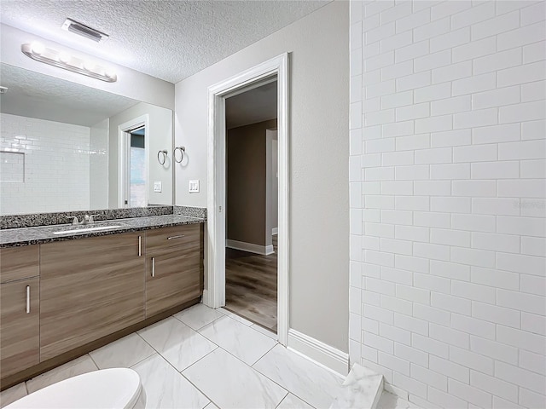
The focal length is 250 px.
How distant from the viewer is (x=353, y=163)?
1.44 m

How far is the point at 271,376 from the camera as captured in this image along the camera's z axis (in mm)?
1533

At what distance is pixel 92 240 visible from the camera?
169cm

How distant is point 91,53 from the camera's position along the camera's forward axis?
209cm

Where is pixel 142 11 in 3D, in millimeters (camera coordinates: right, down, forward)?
(-849, -1261, 1604)

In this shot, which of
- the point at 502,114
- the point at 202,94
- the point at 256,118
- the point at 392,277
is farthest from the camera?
the point at 256,118

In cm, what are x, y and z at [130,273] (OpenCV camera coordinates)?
(-111, 54, 192)

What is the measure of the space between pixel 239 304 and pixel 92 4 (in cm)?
260

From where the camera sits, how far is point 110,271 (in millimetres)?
1795

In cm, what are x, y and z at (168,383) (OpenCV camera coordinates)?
(-62, 107, 146)

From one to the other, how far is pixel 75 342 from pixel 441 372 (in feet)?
7.13

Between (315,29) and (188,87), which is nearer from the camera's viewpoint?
(315,29)

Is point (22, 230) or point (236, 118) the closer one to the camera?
point (22, 230)

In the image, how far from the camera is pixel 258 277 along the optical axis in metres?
3.34

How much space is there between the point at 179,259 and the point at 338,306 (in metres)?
1.47

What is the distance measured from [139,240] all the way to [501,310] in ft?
7.34

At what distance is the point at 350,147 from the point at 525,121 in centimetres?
73

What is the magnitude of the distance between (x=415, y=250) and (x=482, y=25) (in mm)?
1049

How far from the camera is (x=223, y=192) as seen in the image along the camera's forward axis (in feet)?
7.95

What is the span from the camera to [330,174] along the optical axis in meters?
1.59

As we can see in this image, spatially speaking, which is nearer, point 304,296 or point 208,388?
point 208,388

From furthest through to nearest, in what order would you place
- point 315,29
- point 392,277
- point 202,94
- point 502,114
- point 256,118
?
point 256,118, point 202,94, point 315,29, point 392,277, point 502,114

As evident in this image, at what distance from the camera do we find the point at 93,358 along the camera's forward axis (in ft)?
5.52
